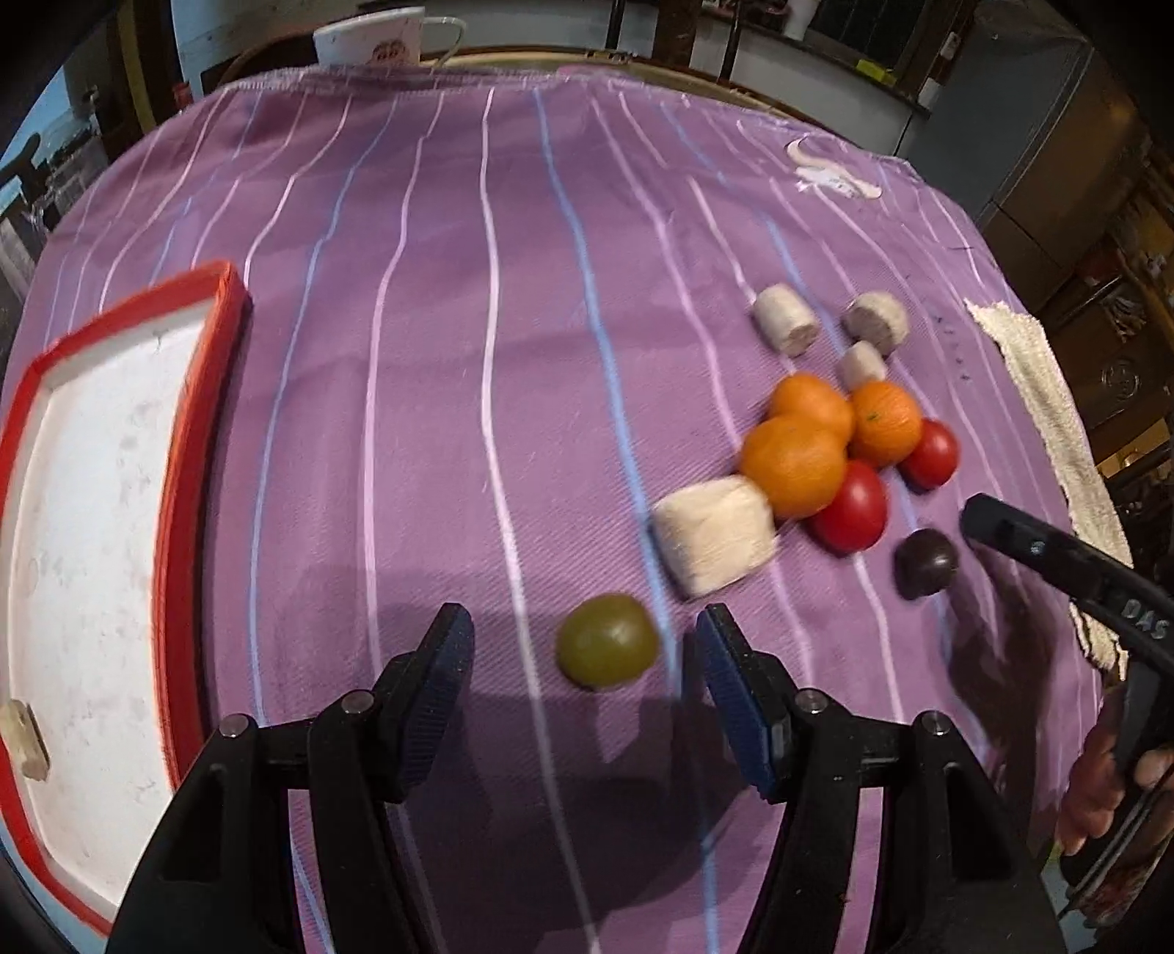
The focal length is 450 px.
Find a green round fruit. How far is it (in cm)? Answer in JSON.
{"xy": [606, 641], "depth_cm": 10.9}
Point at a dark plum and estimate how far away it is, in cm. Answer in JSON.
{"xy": [927, 562], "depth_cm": 13.6}
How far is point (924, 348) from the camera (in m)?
0.202
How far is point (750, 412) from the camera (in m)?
0.166
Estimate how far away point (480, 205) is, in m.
0.198
